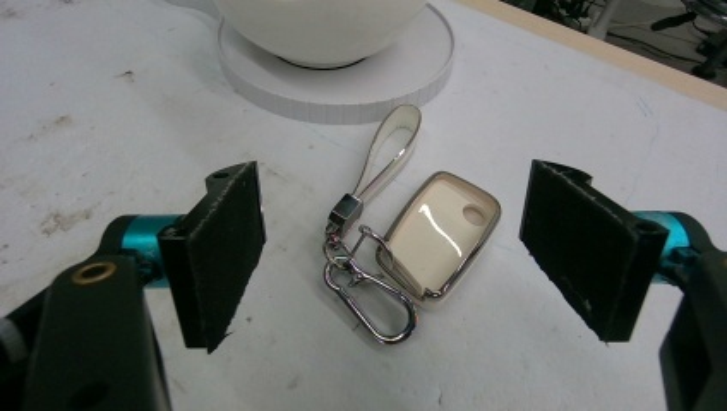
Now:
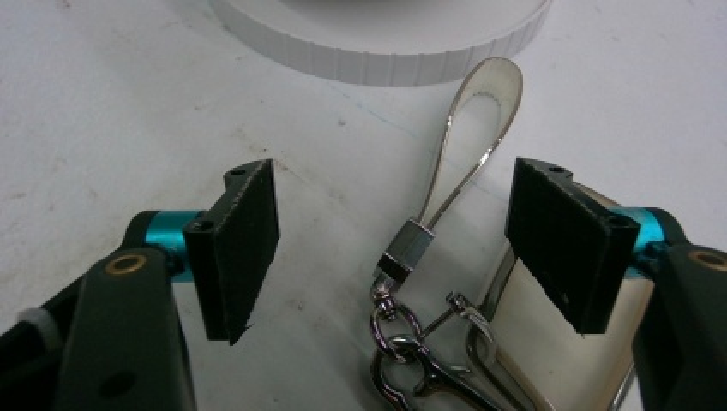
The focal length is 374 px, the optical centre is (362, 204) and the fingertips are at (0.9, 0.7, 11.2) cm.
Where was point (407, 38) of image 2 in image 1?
[352, 94]
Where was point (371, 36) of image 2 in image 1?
[329, 94]
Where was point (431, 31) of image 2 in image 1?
[366, 90]
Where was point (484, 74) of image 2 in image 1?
[399, 114]
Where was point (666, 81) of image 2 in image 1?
[524, 116]
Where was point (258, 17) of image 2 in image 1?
[257, 84]
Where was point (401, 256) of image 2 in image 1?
[341, 211]
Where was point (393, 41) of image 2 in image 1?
[343, 96]
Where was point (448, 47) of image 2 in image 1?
[377, 99]
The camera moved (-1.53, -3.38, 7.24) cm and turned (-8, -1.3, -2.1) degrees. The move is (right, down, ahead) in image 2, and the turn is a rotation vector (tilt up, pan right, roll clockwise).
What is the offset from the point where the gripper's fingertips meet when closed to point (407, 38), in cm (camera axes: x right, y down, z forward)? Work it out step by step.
Match in image 1: (352, 94)
Lens distortion: small
Without the rotation = (352, 94) rotated by (8, 1.3, 2.1) degrees = (365, 34)
Parallax in x = 365 - 407 = -42 px
Pixels from centre = 365 - 362 = 3 px
Depth = (focal length * move right - pixels from centre * move ahead) / parallax = (374 * (-1.53) - 3 * 7.24) / (-42) = (-572.22 - 21.72) / (-42) = -593.94 / (-42) = 14.1 cm
Right of the camera = (x - centre x) * depth / focal length = (407 - 362) * 14.1 / 374 = 1.7 cm
Down from the camera = (y - centre y) * depth / focal length = (38 - 204) * 14.1 / 374 = -6.3 cm
From the fingertips = (right, down, depth) - fingertips = (1.7, -6.3, 14.1) - (0.9, 0.7, 11.2) = (0.8, -7.0, 2.9) cm
Between the fingers? no
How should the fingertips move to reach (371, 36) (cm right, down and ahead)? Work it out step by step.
Match in image 1: (329, 94)
Lens distortion: small
Without the rotation = (329, 94) rotated by (8, 1.3, 2.1) degrees = (341, 34)
Parallax in x = 341 - 371 = -30 px
Pixels from centre = 341 - 362 = -21 px
Depth = (focal length * move right - pixels from centre * move ahead) / parallax = (374 * (-1.53) - (-21) * 7.24) / (-30) = (-572.22 - (-152.04)) / (-30) = -420.18 / (-30) = 14.0 cm
Right of the camera = (x - centre x) * depth / focal length = (371 - 362) * 14.0 / 374 = 0.3 cm
Down from the camera = (y - centre y) * depth / focal length = (36 - 204) * 14.0 / 374 = -6.3 cm
From the fingertips = (right, down, depth) - fingertips = (0.3, -6.3, 14.0) - (0.9, 0.7, 11.2) = (-0.6, -7.0, 2.8) cm
Between the fingers? no
